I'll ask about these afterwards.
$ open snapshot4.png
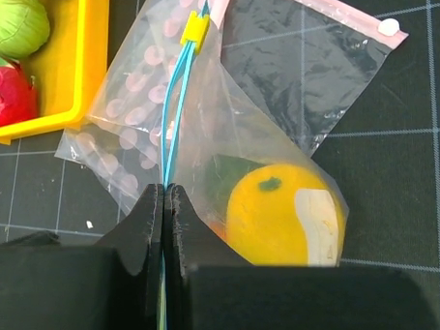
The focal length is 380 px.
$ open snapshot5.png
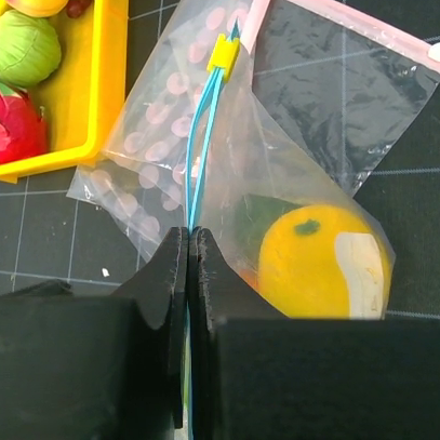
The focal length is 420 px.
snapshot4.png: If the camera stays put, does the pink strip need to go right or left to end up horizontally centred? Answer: left
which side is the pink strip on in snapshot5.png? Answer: right
